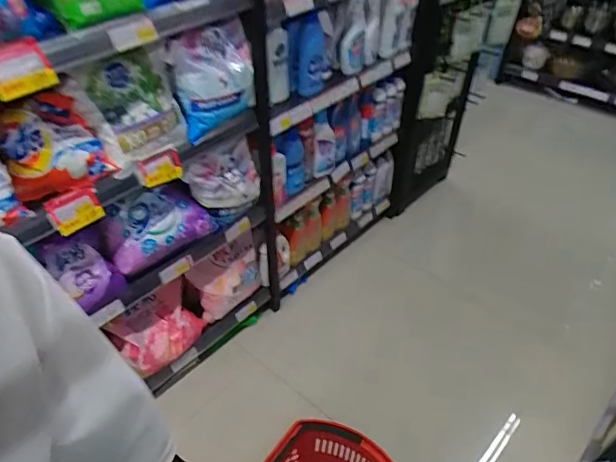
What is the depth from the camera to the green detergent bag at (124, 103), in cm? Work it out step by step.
Opposite edges: (94, 62), (129, 176)
True size across the view ≈ 26.7 cm
Size in the image = √((129 − 94)² + (176 − 62)²) = 119 px
Focal length ≈ 480 px
Distance from the camera = focal length × true size / size in the image = 480 × 26.7 / 119 = 107.7 cm
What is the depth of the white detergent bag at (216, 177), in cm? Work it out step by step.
Opposite edges: (181, 180), (251, 156)
True size across the view ≈ 20.9 cm
Size in the image = √((251 − 181)² + (180 − 156)²) = 74 px
Distance from the camera = focal length × true size / size in the image = 480 × 20.9 / 74 = 135.6 cm
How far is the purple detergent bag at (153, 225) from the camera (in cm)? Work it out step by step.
Opposite edges: (111, 262), (207, 210)
True size across the view ≈ 29.6 cm
Size in the image = √((207 − 111)² + (262 − 210)²) = 109 px
Distance from the camera = focal length × true size / size in the image = 480 × 29.6 / 109 = 130.3 cm
